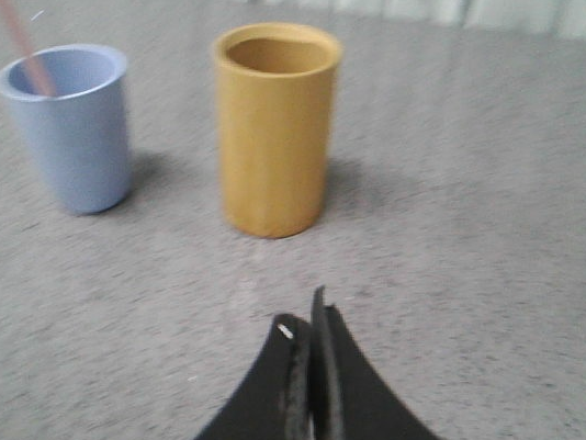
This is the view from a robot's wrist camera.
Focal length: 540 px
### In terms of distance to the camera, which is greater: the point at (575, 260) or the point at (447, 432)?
The point at (575, 260) lies farther out.

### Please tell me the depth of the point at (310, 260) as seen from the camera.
I'd say 15.2 inches.

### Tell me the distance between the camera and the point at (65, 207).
The camera is 16.4 inches from the point at (65, 207).

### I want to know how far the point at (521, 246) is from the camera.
Roughly 15.8 inches from the viewpoint.

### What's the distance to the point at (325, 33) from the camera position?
Roughly 27.1 inches.

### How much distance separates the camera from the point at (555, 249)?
15.7 inches or so.

